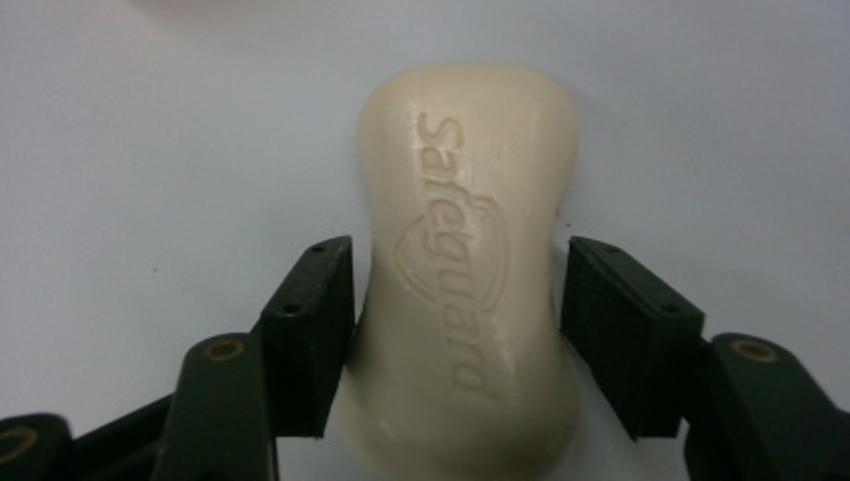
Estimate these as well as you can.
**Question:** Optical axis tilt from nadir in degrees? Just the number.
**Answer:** 10

